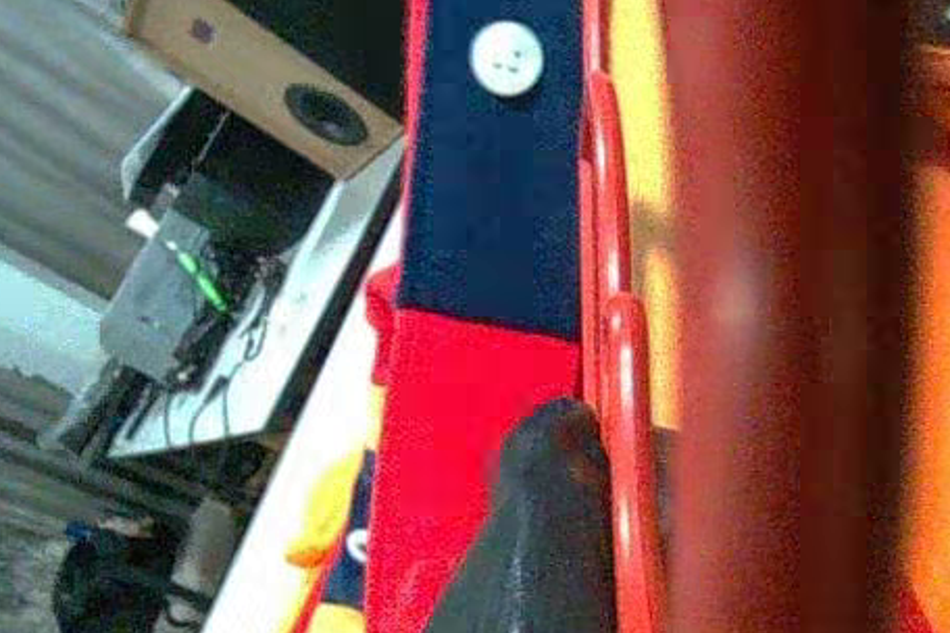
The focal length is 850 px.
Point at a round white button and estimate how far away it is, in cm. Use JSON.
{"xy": [494, 46], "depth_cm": 12.3}
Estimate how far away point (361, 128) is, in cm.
105.3
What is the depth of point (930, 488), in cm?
14.8
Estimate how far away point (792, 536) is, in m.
0.05
